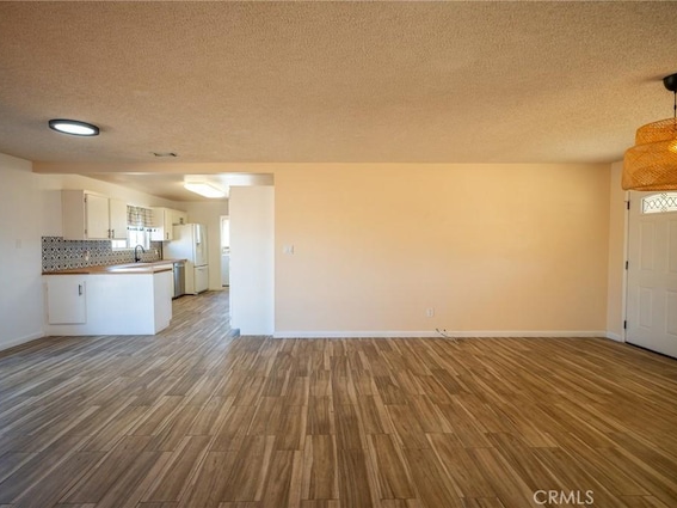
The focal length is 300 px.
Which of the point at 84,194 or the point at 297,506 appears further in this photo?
the point at 84,194

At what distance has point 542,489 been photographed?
173 cm

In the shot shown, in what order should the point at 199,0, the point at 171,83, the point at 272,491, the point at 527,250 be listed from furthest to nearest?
the point at 527,250 → the point at 171,83 → the point at 272,491 → the point at 199,0

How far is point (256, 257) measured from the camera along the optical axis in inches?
176

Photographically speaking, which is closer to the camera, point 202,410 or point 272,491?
point 272,491

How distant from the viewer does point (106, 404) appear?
248 centimetres

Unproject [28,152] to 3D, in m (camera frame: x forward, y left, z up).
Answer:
(3.61, 3.93, 1.29)

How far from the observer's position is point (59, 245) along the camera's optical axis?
4.60 m

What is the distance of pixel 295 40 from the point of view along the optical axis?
166 cm

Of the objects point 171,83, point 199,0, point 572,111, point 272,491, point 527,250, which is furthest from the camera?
point 527,250

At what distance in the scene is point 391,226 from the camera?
14.5 feet

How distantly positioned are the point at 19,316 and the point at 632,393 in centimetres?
714

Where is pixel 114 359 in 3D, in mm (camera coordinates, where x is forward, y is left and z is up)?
(3469, 2697, -1257)

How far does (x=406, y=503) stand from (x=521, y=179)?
4408 millimetres

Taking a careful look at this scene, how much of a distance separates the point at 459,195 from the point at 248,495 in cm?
424

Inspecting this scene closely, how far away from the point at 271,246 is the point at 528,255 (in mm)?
3819

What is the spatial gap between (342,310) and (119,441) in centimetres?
291

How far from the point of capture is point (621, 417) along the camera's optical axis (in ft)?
8.03

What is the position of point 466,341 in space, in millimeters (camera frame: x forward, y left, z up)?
(4335, -1812, -1242)

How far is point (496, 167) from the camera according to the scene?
14.6 ft

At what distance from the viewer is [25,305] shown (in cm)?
399

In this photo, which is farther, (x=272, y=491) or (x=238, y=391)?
(x=238, y=391)

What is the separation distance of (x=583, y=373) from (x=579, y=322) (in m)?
1.66
